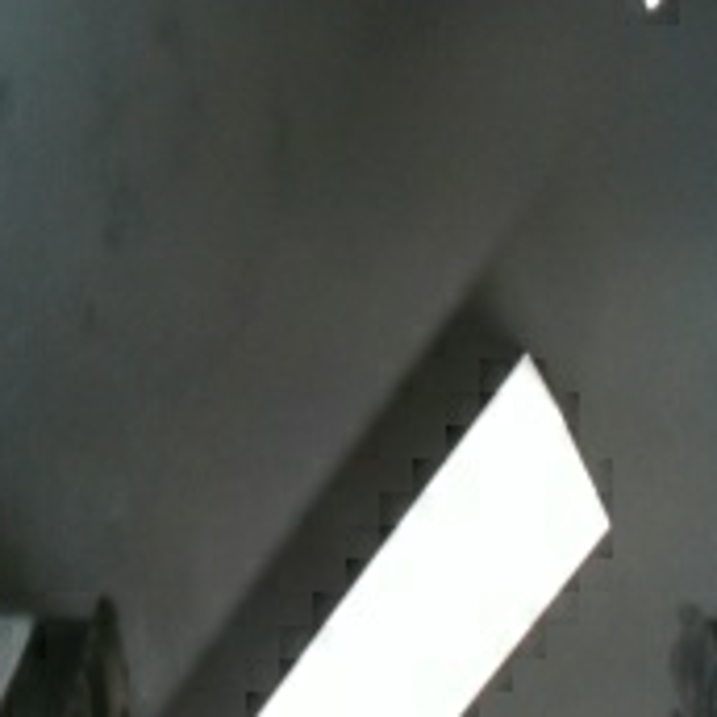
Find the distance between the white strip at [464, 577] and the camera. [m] Roughly 0.159 metres.
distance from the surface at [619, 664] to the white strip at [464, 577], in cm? Roughly 6.7 centimetres.
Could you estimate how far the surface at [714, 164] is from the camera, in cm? Roughly 17.7 centimetres.
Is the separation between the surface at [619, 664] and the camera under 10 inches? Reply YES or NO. YES.
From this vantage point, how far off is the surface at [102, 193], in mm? Roughly 178 millimetres.
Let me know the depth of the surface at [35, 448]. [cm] Roughly 18.8 centimetres.
